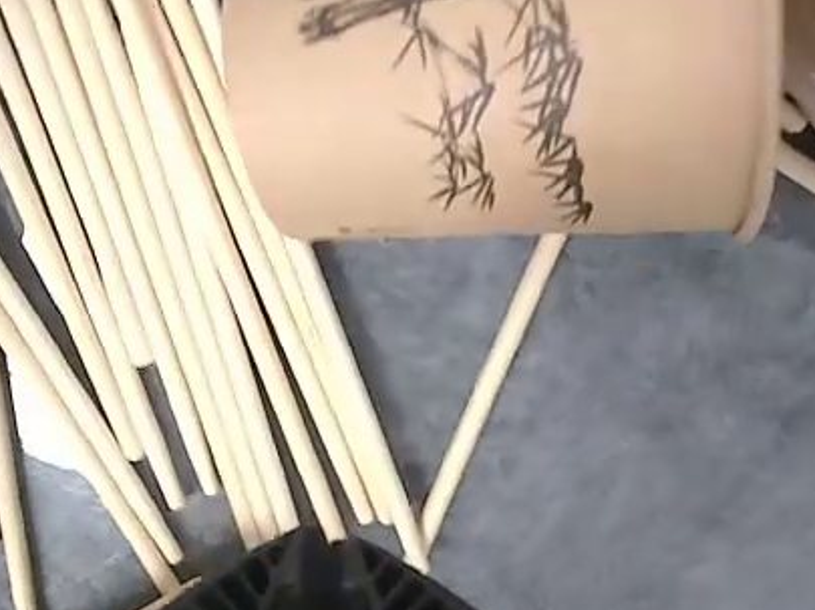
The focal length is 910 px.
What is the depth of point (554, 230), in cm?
17.1
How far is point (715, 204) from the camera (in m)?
0.155
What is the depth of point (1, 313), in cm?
22.4
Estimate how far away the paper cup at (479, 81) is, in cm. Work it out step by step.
True size ~ 8.9 cm
Edges: (230, 84), (780, 79)
Size in pixels = sqrt((780 - 230)**2 + (84 - 79)**2) = 550 px
Distance from the camera = focal length * true size / size in pixels = 910 * 8.9 / 550 = 14.7 cm
